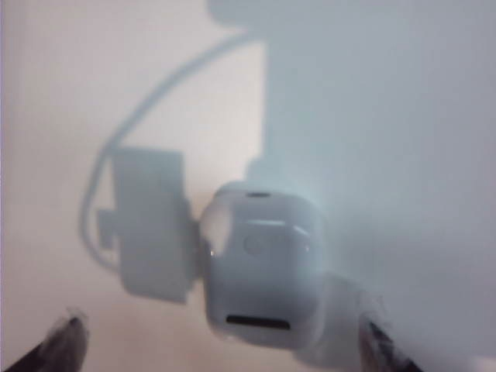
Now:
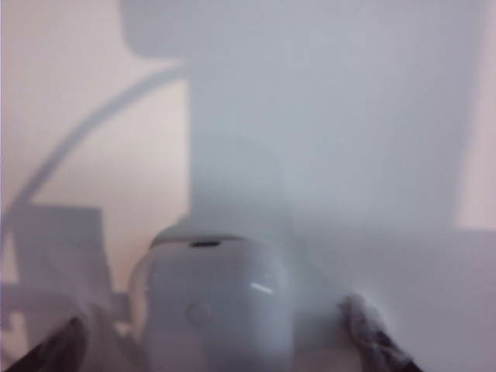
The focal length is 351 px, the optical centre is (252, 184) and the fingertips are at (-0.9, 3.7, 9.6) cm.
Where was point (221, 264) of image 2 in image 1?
[272, 209]
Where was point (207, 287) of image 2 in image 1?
[261, 224]
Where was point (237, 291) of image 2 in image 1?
[282, 230]
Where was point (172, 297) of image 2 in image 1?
[234, 228]
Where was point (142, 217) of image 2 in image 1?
[216, 165]
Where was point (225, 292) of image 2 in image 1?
[274, 230]
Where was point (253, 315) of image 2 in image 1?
[293, 251]
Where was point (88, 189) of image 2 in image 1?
[174, 136]
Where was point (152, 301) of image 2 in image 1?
[219, 229]
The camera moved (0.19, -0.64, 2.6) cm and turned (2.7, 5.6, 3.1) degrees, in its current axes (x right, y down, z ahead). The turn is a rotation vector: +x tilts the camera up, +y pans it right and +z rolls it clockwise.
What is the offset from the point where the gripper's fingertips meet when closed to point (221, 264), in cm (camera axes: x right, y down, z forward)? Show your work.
Same point in image 1: (272, 209)
Lens distortion: small
Without the rotation = (272, 209) rotated by (-2.7, -5.6, -3.1) degrees = (239, 225)
Parallax in y = 225 - 264 = -39 px
Pixels from centre = 225 - 184 = 41 px
Depth = (focal length * move down - pixels from centre * move ahead) / parallax = (351 * (-0.64) - 41 * 2.6) / (-39) = (-224.64 - 106.6) / (-39) = -331.24 / (-39) = 8.5 cm
Right of the camera = (x - centre x) * depth / focal length = (221 - 252) * 8.5 / 351 = -0.8 cm
Down from the camera = (y - centre y) * depth / focal length = (264 - 184) * 8.5 / 351 = 1.9 cm
Offset = (right, down, depth) - fingertips = (-0.8, 1.9, 8.5) - (-0.9, 3.7, 9.6) = (0.1, -1.8, -1.1) cm
Between the fingers? no
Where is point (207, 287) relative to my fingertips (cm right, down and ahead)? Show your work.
Same point in image 1: (261, 224)
Lens distortion: small
Without the rotation = (261, 224) rotated by (-2.7, -5.6, -3.1) degrees = (229, 241)
Parallax in y = 241 - 287 = -46 px
Pixels from centre = 241 - 184 = 57 px
Depth = (focal length * move down - pixels from centre * move ahead) / parallax = (351 * (-0.64) - 57 * 2.6) / (-46) = (-224.64 - 148.2) / (-46) = -372.84 / (-46) = 8.1 cm
Right of the camera = (x - centre x) * depth / focal length = (207 - 252) * 8.1 / 351 = -1.0 cm
Down from the camera = (y - centre y) * depth / focal length = (287 - 184) * 8.1 / 351 = 2.4 cm
Offset = (right, down, depth) - fingertips = (-1.0, 2.4, 8.1) - (-0.9, 3.7, 9.6) = (-0.1, -1.3, -1.5) cm
Between the fingers? no
